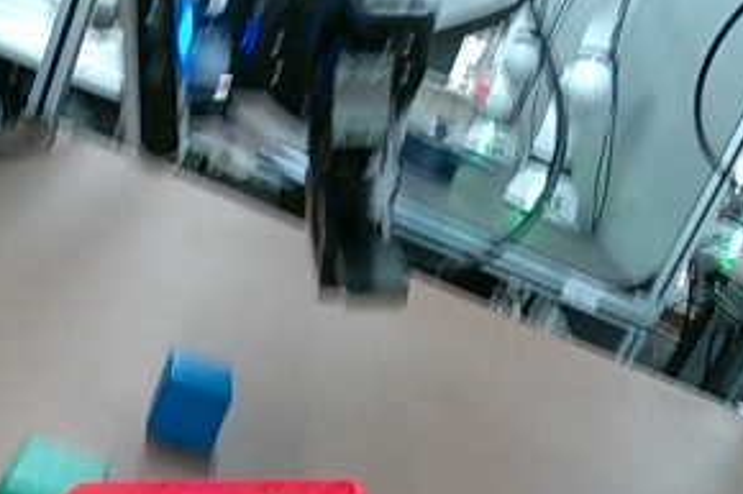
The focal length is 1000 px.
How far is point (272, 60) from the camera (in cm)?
45.9
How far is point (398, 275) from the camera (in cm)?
48.3
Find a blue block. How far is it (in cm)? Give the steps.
Position in the image: (193, 395)
Edge pixels: (175, 447), (207, 357)
Apparent size = √((207 − 175)² + (447 − 357)²) = 96 px
Physical size ≈ 6.9 cm
Distance from the camera = focal length × physical size / apparent size = 1000 × 6.9 / 96 = 71.9 cm
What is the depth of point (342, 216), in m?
0.475
